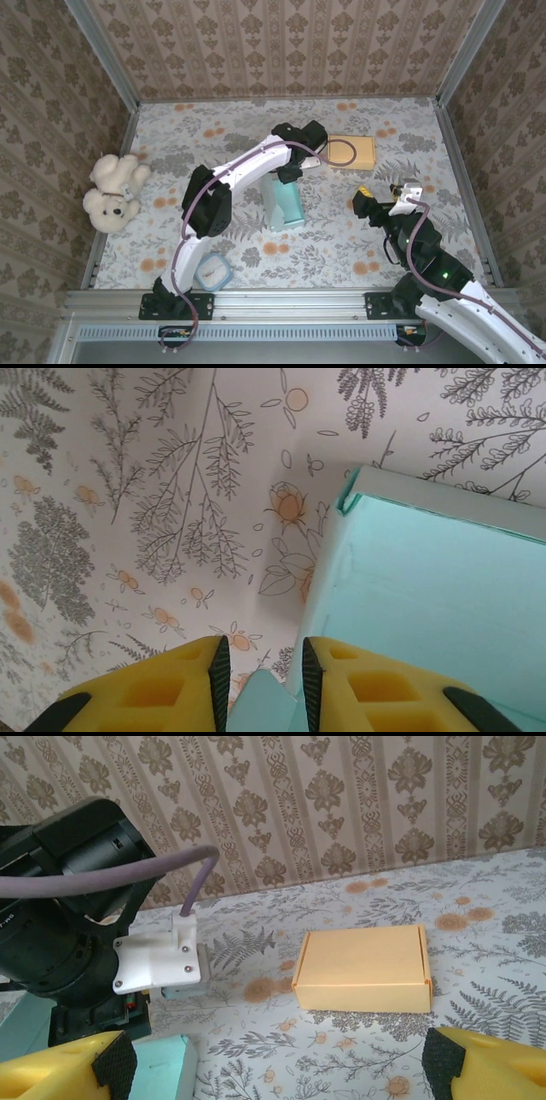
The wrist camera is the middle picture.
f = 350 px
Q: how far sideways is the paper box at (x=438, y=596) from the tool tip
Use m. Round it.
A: 0.08 metres right.
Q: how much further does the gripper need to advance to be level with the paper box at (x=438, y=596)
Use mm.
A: Approx. 58 millimetres.
